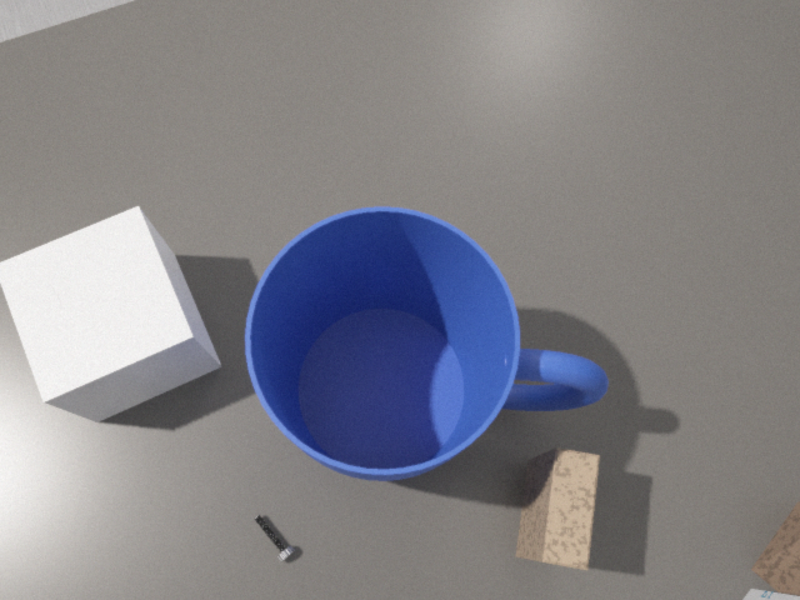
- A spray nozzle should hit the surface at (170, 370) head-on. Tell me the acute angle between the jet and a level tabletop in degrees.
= 0
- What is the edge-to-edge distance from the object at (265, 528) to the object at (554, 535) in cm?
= 8.6
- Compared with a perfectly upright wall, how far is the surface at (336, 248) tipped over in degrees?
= 1
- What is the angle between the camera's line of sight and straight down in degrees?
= 16
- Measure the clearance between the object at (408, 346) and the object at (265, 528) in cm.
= 3.4
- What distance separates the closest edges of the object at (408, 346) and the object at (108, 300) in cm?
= 2.8
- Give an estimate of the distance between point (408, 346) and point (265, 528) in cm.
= 9.0
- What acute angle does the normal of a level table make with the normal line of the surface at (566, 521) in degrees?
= 0
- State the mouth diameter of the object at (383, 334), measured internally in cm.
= 7.7
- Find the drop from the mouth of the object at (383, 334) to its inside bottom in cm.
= 9.4
